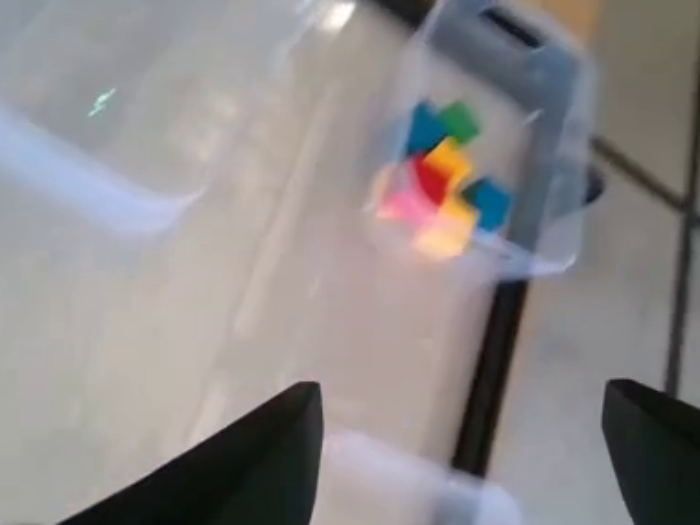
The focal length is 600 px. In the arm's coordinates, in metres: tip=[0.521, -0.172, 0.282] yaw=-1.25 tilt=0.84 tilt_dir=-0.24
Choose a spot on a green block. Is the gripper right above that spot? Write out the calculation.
Green block: at (459, 120)
Where the gripper would land: (163, 485)
Error right in the picture ≈ 0.169 m
Error up in the picture ≈ 0.268 m
Picture right, in the arm's axes = (cos(yaw), sin(yaw)) = (cos(-1.25), sin(-1.25)) = (0.315, -0.949)
Picture up, in the arm's axes = (-sin(yaw), cos(yaw)) = (0.949, 0.315)
Move = error right · picture right + error up · picture up = 0.169 · (0.315, -0.949) + 0.268 · (0.949, 0.315) = (0.308, -0.076) m
Goal = tip + move = (0.521, -0.172) + (0.308, -0.076) = (0.829, -0.248) m
Length of the move = √(0.308² + (-0.076)²) = 0.317 m
Lined up (within 0.02 m)? 0.317 ≥ 0.02, so no
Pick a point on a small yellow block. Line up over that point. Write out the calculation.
Small yellow block: at (443, 242)
Where the gripper would land: (163, 485)
Error right in the picture ≈ 0.154 m
Error up in the picture ≈ 0.165 m
Picture right, in the arm's axes = (cos(yaw), sin(yaw)) = (cos(-1.25), sin(-1.25)) = (0.315, -0.949)
Picture up, in the arm's axes = (-sin(yaw), cos(yaw)) = (0.949, 0.315)
Move = error right · picture right + error up · picture up = 0.154 · (0.315, -0.949) + 0.165 · (0.949, 0.315) = (0.205, -0.094) m
Goal = tip + move = (0.521, -0.172) + (0.205, -0.094) = (0.726, -0.266) m
Length of the move = √(0.205² + (-0.094)²) = 0.226 m
Already lined up (within 0.02 m)? 0.226 ≥ 0.02, so no
